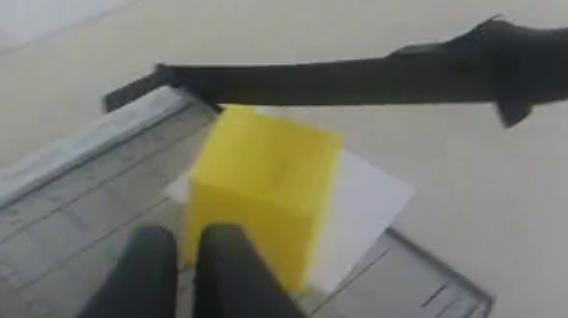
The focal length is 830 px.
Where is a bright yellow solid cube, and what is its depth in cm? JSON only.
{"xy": [262, 174], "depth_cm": 38.9}
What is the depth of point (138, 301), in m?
0.09
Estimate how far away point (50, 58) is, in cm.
61.3
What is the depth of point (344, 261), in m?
0.43
